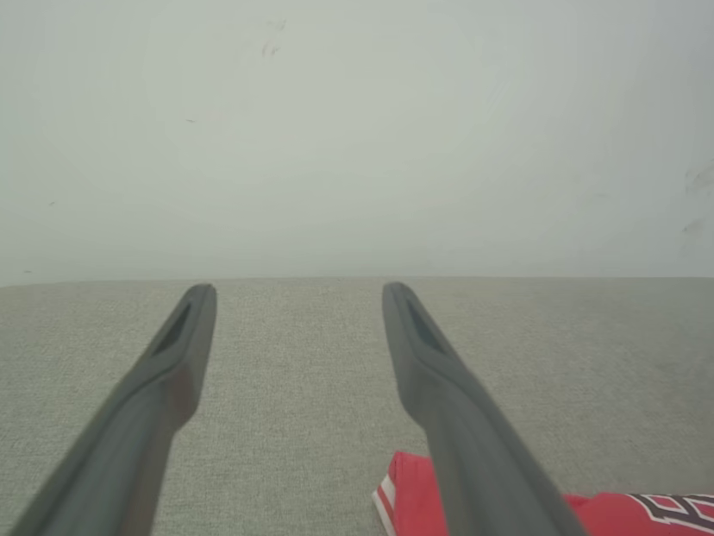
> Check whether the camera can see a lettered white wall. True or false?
False
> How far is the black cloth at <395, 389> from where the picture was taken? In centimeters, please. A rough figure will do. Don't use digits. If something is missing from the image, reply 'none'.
none
